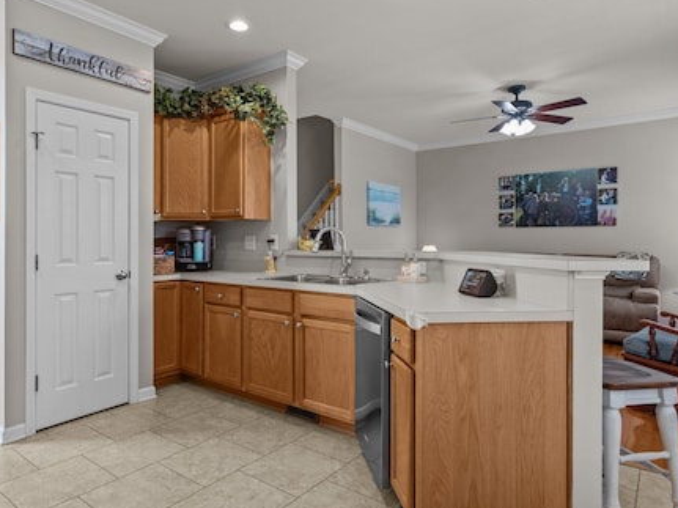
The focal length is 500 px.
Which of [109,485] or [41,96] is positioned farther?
[41,96]

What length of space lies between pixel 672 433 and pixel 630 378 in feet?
0.89

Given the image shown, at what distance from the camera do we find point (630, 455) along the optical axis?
2.09 meters

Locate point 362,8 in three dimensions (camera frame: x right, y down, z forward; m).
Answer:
(0.15, -1.64, 3.32)

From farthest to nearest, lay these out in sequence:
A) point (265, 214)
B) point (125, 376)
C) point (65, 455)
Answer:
point (265, 214) → point (125, 376) → point (65, 455)

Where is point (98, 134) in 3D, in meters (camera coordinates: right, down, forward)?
(-1.57, -0.78, 3.15)

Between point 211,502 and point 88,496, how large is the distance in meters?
0.57

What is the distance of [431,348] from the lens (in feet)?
6.03

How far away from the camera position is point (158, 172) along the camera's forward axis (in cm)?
391

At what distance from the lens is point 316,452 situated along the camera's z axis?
8.85 feet

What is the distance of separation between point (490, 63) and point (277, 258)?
255 cm

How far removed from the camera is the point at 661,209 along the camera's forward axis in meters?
6.13

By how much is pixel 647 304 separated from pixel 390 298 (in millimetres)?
4466

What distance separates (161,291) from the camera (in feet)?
12.3

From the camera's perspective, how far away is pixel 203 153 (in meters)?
4.08

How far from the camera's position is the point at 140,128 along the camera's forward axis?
3403 mm

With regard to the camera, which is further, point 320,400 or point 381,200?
point 381,200

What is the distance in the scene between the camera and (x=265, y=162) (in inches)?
159

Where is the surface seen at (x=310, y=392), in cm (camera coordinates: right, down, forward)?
(-18, 85, 306)

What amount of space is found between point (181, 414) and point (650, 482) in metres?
2.62

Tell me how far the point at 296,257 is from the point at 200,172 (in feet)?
3.59

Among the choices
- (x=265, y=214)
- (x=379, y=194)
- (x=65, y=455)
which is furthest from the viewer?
(x=379, y=194)
